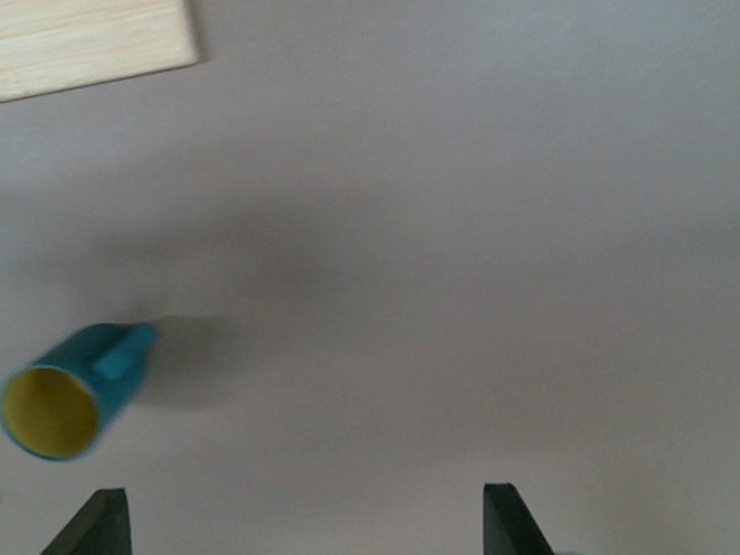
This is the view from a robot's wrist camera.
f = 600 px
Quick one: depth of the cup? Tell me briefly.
Maybe 0.480 metres.
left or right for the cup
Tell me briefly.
Hmm, left.
